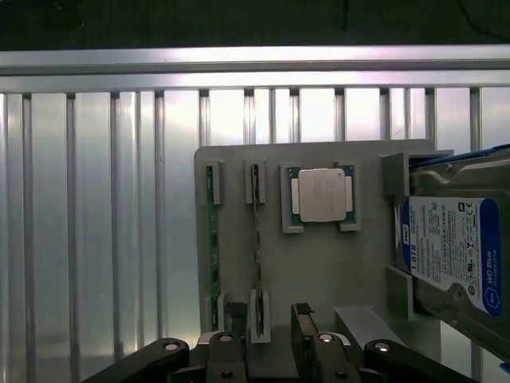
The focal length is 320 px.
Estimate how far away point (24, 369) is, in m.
0.277
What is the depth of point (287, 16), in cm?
113.1
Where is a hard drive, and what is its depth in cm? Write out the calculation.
Position in the image: (454, 217)
Edge pixels: (453, 155), (453, 326)
Size in pixels = 326 - 155 = 171 px
True size ~ 10.3 cm
Distance from the camera = focal length * true size / size in pixels = 320 * 10.3 / 171 = 19.3 cm
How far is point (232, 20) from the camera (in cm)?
112.8
